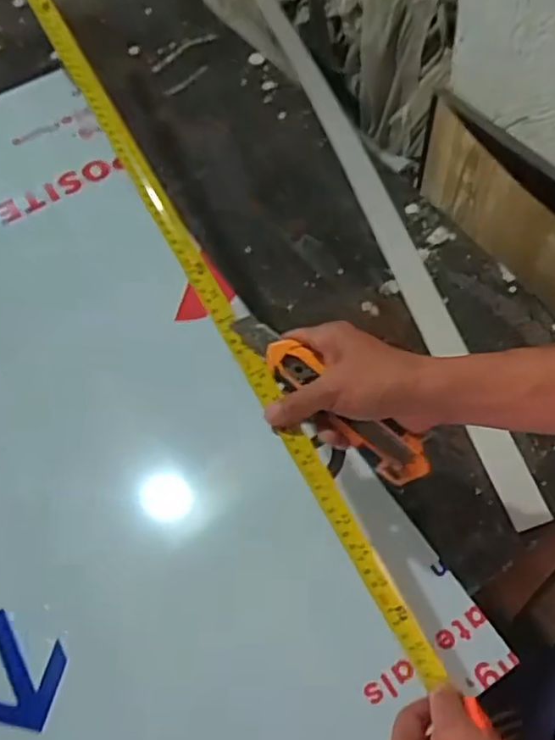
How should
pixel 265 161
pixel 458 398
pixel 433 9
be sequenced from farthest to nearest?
pixel 433 9 > pixel 265 161 > pixel 458 398

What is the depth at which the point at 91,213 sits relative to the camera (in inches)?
46.62

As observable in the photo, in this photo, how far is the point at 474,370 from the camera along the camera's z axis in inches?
15.79

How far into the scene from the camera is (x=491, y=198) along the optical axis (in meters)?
0.699

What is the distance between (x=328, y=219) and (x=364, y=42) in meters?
0.467

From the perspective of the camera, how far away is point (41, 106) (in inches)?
39.28

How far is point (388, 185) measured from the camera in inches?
30.04

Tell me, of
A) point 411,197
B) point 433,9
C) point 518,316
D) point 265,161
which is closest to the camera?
point 518,316

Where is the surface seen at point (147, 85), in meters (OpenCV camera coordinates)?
(-0.179, -0.406, 0.976)

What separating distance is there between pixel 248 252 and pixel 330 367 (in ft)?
1.151

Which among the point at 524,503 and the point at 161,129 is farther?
the point at 161,129

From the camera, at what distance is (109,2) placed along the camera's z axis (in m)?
1.120

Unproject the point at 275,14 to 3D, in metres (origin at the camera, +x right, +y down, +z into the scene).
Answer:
(0.006, -0.560, 1.056)

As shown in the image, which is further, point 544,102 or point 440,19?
point 440,19

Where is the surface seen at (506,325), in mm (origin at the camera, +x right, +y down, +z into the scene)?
(243, -47, 637)

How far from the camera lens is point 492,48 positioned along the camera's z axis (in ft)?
2.205

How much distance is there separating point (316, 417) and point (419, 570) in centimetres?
17.8

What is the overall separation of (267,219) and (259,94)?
0.243 meters

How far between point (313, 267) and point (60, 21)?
31.8 cm

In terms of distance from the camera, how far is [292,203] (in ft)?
2.602

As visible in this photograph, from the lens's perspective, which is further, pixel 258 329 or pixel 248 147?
pixel 248 147

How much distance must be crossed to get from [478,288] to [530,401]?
307 mm

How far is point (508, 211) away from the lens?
676mm
